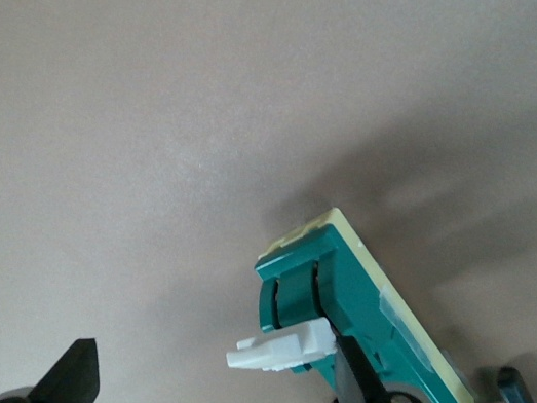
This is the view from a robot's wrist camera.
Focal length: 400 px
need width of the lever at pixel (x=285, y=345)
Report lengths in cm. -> That'd be about 1.6 centimeters.
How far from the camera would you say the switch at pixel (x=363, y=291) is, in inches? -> 6.5 inches or so.
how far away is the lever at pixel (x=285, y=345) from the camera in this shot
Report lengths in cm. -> Roughly 15.0 centimeters from the viewpoint.
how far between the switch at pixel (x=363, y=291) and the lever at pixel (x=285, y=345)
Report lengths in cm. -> About 4.1 centimeters, straight-line.
